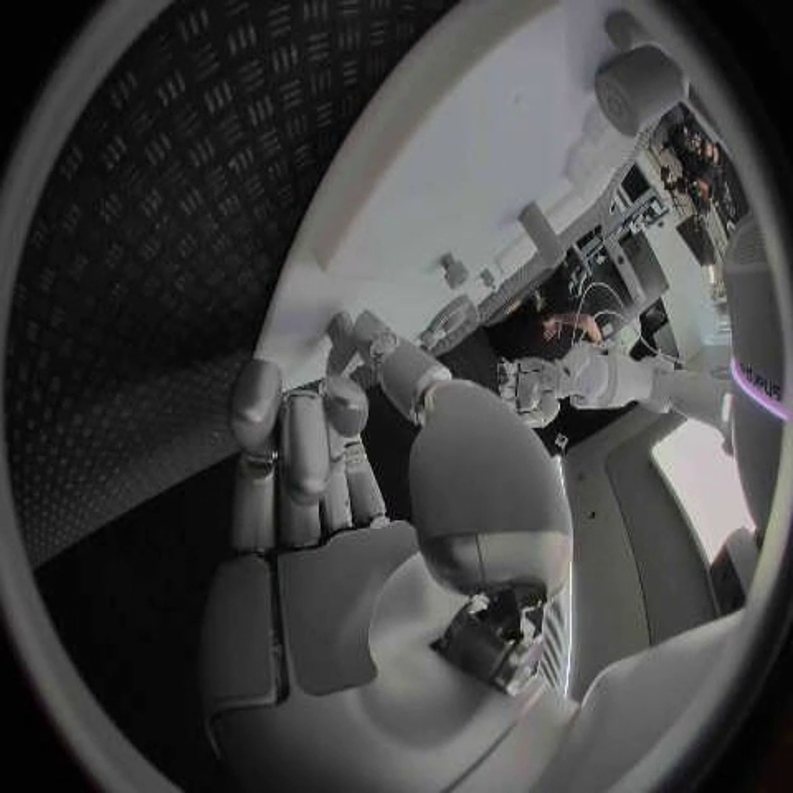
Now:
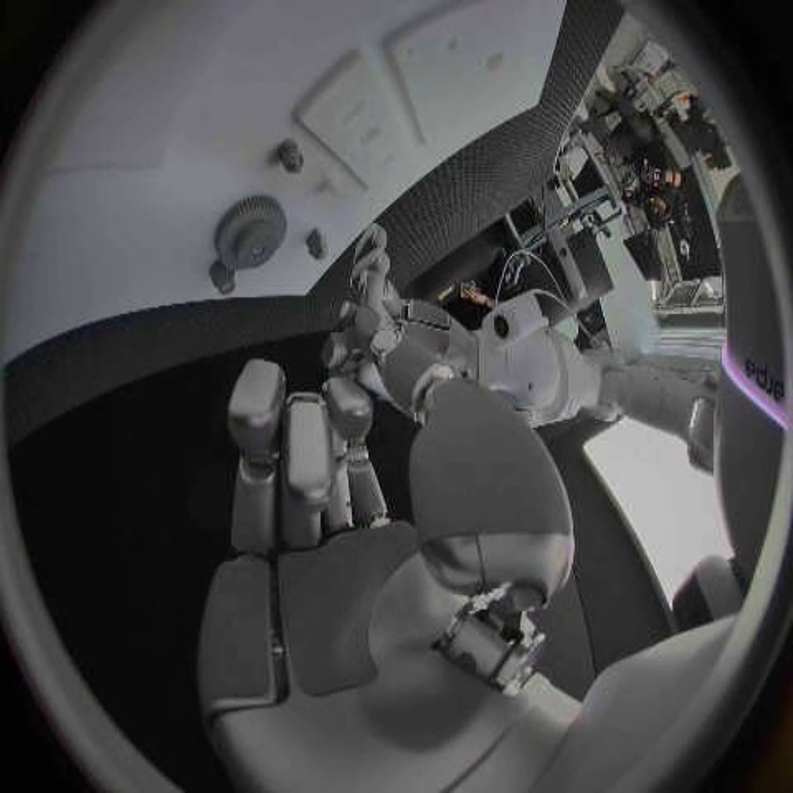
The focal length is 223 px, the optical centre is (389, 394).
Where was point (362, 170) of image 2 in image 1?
[503, 271]
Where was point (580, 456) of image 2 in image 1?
[648, 460]
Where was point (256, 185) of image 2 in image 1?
[459, 293]
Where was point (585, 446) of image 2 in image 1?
[653, 449]
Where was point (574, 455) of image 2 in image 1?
[641, 458]
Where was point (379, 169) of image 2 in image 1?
[510, 267]
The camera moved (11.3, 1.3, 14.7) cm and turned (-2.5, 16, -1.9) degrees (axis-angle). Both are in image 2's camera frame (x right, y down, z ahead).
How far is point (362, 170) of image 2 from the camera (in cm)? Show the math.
Match in image 1: (503, 271)
Lens distortion: too large to triangulate
Estimated depth ≈ 16.6 cm
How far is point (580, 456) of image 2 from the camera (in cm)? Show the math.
Match in image 1: (648, 460)
Lens distortion: too large to triangulate
Estimated depth ≈ 171.8 cm
